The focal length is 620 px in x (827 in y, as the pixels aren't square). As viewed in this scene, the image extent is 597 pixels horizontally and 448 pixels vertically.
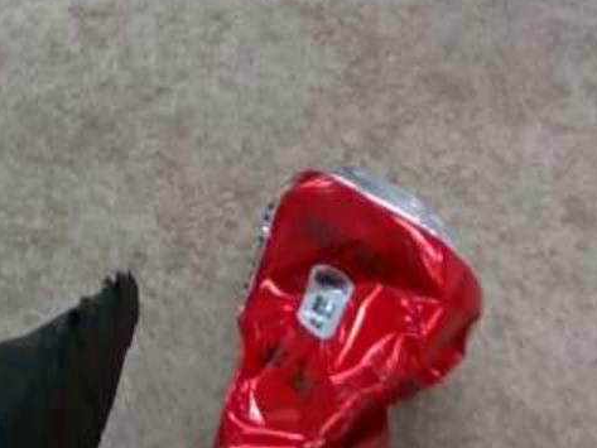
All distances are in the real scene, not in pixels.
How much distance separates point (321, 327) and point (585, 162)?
150mm

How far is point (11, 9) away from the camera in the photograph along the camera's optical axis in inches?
11.43

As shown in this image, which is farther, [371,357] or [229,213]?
[229,213]

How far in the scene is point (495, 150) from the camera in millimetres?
239

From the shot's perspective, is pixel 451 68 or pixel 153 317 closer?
pixel 153 317

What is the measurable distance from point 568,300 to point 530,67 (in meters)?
0.102

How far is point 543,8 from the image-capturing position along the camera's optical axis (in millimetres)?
298

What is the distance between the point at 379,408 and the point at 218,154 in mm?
125

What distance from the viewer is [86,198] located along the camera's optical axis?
224mm

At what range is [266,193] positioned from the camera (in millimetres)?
225

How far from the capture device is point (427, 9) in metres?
0.295

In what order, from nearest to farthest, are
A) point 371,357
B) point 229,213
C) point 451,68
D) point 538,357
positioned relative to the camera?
point 371,357 → point 538,357 → point 229,213 → point 451,68

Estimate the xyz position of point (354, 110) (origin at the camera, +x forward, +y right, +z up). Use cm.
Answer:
(25.2, 2.3, 3.4)

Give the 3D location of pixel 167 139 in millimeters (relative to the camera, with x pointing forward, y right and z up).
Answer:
(242, -49, 24)

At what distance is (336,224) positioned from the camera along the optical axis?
143mm

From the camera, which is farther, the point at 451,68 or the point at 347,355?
the point at 451,68

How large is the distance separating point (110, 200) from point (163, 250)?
0.028m

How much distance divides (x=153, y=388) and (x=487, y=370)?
0.101 metres

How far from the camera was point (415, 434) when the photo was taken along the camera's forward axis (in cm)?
17.1

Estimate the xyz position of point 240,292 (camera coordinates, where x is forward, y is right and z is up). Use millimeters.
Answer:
(200, -18, -17)

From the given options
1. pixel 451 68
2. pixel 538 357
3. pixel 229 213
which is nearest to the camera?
pixel 538 357

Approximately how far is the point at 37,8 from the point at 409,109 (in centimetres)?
17.0

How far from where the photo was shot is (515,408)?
0.576ft
